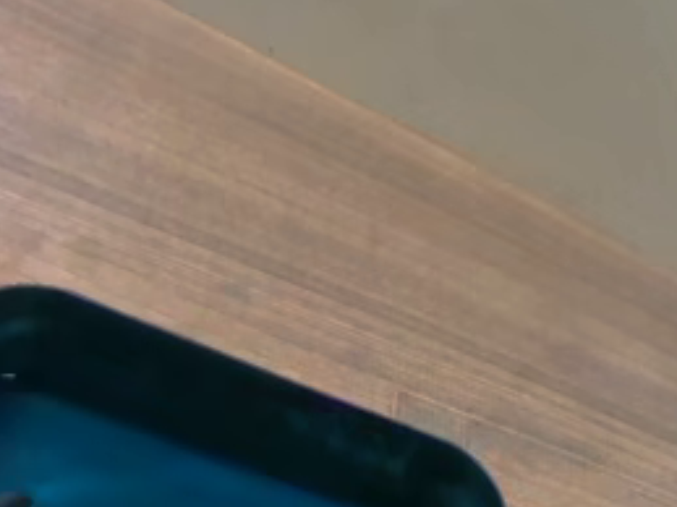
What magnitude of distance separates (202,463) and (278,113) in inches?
11.33

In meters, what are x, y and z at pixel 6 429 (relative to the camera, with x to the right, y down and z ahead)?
(-0.103, 0.055, 0.288)

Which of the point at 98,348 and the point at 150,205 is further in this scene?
the point at 150,205

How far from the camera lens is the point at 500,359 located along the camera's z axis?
445mm

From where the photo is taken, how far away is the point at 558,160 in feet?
2.030

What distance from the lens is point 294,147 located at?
522 mm

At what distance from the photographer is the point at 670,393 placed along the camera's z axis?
500 mm

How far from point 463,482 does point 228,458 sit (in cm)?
8.4

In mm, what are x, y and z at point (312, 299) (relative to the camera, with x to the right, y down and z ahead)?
(-11, 22, 414)

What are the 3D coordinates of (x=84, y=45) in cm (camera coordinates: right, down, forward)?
(-13.9, -11.7, 50.2)

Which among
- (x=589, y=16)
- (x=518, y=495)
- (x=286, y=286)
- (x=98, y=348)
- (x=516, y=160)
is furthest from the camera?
(x=516, y=160)

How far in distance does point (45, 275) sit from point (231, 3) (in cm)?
29.9

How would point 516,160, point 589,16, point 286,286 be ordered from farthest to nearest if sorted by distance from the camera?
point 516,160
point 589,16
point 286,286

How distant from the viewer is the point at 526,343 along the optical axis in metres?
0.472

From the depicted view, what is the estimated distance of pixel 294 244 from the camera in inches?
17.43

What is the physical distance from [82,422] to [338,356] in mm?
124

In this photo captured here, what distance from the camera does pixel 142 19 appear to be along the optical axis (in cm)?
56.2

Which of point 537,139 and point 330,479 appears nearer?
point 330,479

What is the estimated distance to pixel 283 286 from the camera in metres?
0.414

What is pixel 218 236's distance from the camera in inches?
16.55

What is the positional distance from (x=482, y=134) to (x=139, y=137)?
0.262 metres

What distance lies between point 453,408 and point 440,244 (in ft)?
0.455

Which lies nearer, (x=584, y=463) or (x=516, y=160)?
(x=584, y=463)
